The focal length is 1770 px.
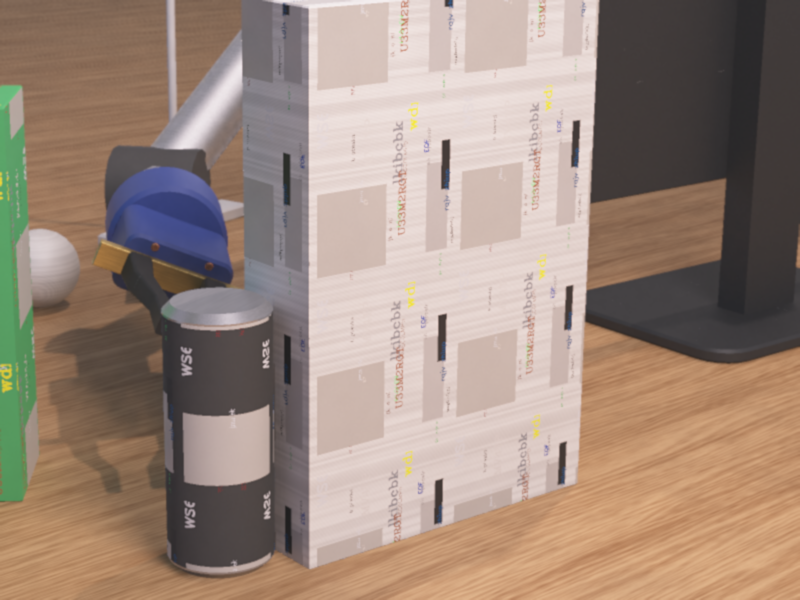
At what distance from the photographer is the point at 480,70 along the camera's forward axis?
868 mm

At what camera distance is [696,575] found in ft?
2.860

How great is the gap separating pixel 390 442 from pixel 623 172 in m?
0.378

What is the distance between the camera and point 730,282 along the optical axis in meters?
1.273

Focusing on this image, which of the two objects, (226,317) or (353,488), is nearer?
(226,317)

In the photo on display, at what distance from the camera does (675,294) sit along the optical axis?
131.6cm

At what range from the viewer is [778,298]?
1289 millimetres

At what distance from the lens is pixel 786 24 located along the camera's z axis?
4.016 ft

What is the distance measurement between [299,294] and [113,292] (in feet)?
1.729

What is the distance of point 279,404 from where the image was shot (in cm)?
86.7

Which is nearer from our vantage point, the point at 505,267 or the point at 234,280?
the point at 505,267

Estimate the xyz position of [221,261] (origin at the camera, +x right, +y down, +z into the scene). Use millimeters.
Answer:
(-106, -23, 1049)

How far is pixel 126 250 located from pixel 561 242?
0.859ft

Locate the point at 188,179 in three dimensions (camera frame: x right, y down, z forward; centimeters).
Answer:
(-13.2, -7.5, 110.7)

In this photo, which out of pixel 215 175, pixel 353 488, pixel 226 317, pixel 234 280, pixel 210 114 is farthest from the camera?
pixel 215 175

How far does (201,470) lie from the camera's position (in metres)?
0.842

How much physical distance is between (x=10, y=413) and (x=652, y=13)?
20.06 inches
